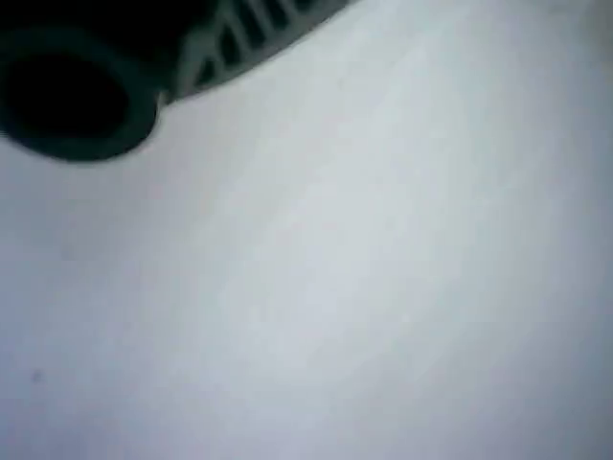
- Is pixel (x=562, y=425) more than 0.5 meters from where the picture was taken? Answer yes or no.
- no
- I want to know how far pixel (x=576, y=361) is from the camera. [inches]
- around 9.1 inches
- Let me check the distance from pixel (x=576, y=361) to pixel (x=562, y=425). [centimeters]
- around 3.3 centimeters
